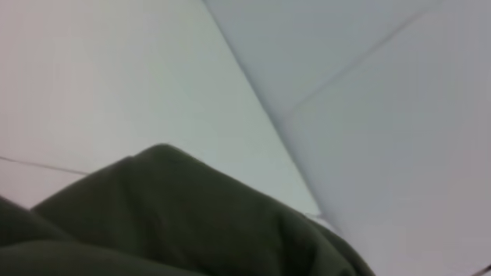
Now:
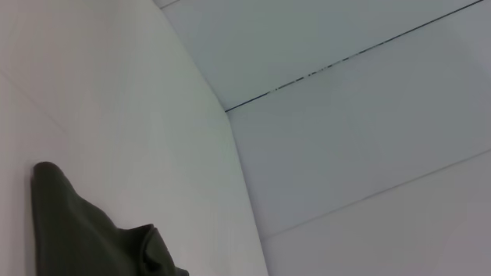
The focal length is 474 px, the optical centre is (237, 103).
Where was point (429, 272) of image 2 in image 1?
[475, 108]
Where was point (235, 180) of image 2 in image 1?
[224, 70]
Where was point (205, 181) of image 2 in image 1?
[172, 91]
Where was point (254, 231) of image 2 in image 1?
[263, 119]
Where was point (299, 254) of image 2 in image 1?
[319, 129]
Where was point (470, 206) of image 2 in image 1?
out of view
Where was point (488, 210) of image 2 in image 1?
out of view
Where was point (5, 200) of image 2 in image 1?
out of view
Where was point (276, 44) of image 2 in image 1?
out of view
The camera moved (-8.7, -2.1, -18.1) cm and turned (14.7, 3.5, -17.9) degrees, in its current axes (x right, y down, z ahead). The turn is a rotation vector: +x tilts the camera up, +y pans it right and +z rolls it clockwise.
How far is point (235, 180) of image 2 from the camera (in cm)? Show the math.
Match in image 1: (224, 70)
Lens distortion: small
Without the rotation = (224, 70) rotated by (-14.7, -3.5, 17.9) degrees = (187, 184)
Disparity in x = 187 - 235 = -48 px
Pixels from centre = 187 - 237 = -50 px
Depth = (focal length × move right - pixels from centre × move ahead) / disparity = (474 × (-8.7) - (-50) × (-18.1)) / (-48) = (-4123.8 - 905) / (-48) = -5028.8 / (-48) = 104.8 cm
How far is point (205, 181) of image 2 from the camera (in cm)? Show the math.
Match in image 1: (172, 91)
Lens distortion: small
Without the rotation = (172, 91) rotated by (-14.7, -3.5, 17.9) degrees = (129, 188)
Disparity in x = 129 - 205 = -76 px
Pixels from centre = 129 - 237 = -108 px
Depth = (focal length × move right - pixels from centre × move ahead) / disparity = (474 × (-8.7) - (-108) × (-18.1)) / (-76) = (-4123.8 - 1954.8) / (-76) = -6078.6 / (-76) = 80.0 cm
